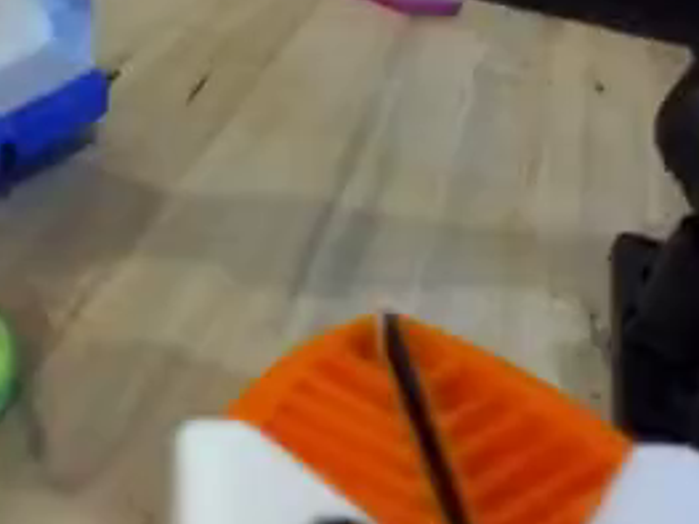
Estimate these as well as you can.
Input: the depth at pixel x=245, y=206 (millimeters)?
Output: about 553 mm
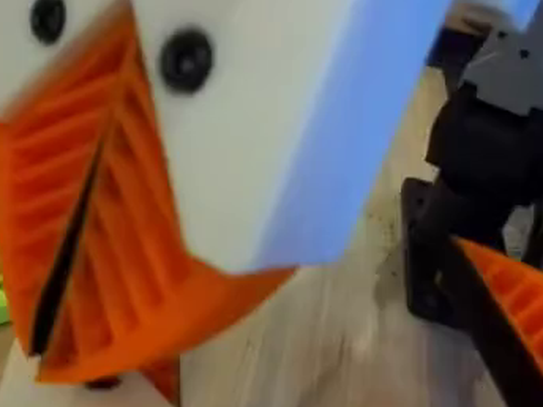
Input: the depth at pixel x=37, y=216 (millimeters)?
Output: about 136 mm
